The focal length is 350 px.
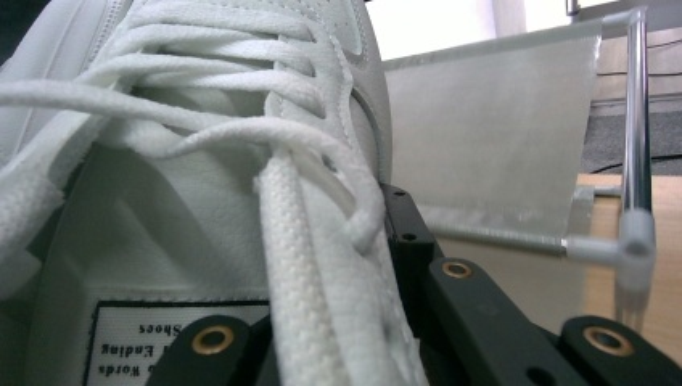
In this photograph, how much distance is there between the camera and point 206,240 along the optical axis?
3.65 inches

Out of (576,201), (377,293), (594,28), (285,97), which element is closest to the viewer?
(377,293)

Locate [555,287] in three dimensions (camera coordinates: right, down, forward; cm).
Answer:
(20.7, 9.1, 33.5)

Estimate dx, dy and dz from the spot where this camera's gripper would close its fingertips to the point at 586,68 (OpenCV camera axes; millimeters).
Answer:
(180, -102, 154)

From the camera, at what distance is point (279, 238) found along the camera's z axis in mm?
64

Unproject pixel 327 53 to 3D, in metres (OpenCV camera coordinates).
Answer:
(-0.004, -0.039, 0.099)

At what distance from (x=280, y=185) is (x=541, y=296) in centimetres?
34.8

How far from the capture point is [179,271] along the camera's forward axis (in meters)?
0.093

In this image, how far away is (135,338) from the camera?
0.289 ft

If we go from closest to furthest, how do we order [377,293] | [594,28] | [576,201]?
[377,293]
[594,28]
[576,201]

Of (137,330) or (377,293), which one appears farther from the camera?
(137,330)

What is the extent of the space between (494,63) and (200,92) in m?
0.319

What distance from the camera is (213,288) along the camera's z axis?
0.093m

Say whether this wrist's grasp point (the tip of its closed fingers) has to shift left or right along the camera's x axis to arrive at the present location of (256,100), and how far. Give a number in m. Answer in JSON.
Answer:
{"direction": "left", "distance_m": 0.031}

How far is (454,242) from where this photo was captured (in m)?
0.420

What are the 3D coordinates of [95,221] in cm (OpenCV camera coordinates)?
(-6.5, 0.8, 9.2)

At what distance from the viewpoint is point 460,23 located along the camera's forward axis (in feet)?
5.338

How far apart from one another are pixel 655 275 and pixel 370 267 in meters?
0.373

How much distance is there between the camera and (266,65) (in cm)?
9.4

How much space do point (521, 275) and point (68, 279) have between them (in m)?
0.375

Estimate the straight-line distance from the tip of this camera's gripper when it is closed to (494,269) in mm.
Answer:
313

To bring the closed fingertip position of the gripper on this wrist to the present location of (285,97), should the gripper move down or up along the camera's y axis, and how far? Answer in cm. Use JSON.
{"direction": "up", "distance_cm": 3.0}

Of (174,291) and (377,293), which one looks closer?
(377,293)

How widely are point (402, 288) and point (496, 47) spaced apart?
335mm

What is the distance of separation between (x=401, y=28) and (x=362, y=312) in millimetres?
1790

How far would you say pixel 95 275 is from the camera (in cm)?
9.2
